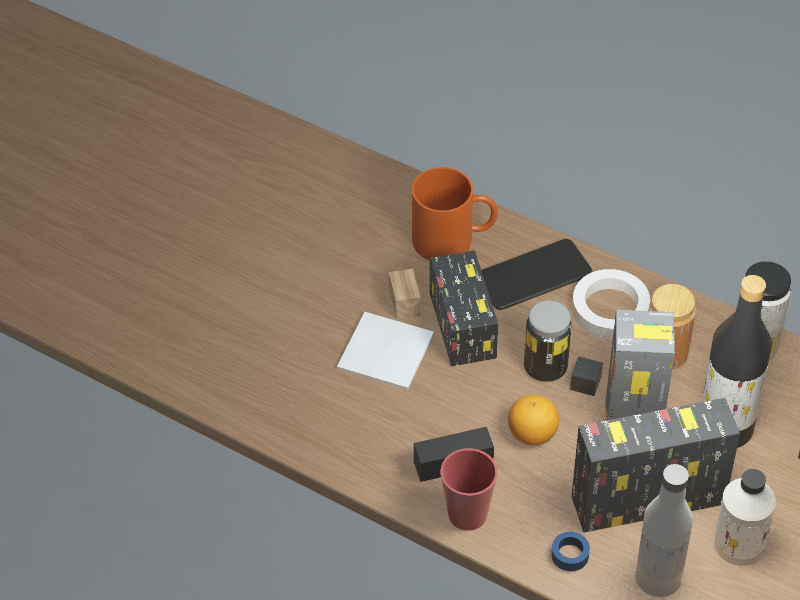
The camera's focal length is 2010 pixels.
* **camera-to-tile at column 385, row 350 distance:** 9.2 feet
* **the point at column 633, row 382 observed depth:** 8.6 feet
* **dist the tile at column 385, row 350 to the bottle at column 741, row 359:** 1.7 feet
* **the bottle at column 741, row 359 depth from viewpoint:** 8.4 feet
* **the point at column 713, row 427 depth value:** 8.3 feet
* **lens-to-point at column 713, row 473 distance:** 8.5 feet
